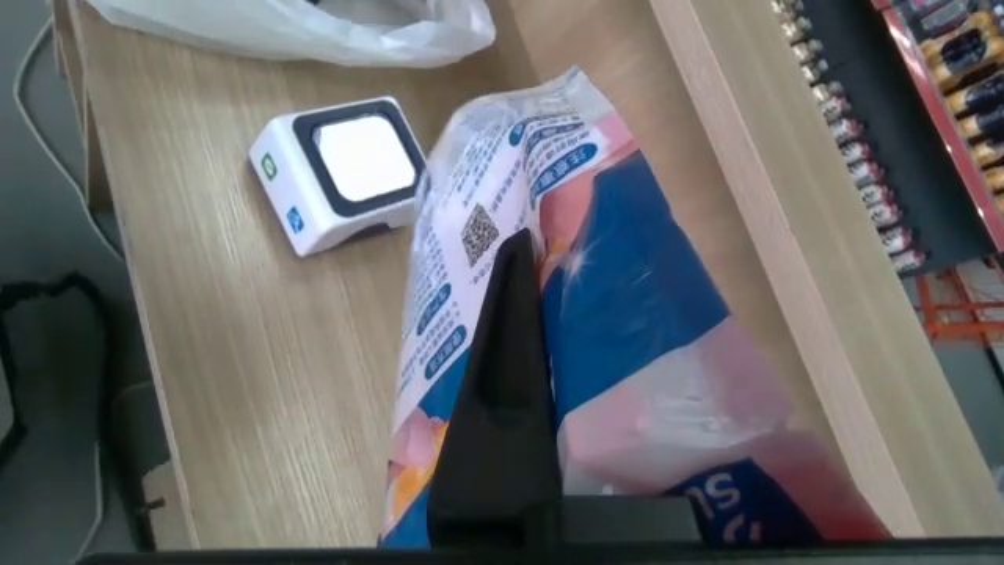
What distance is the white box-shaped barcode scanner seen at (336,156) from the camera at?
Around 360 mm.
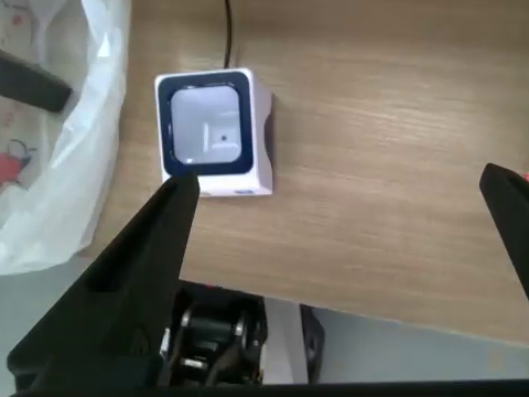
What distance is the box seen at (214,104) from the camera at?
Around 307 mm.
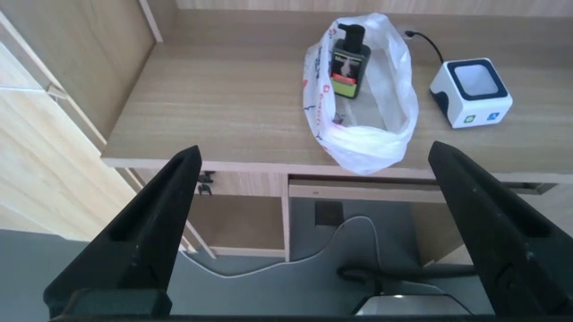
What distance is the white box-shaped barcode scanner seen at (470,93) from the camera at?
Around 484 mm.
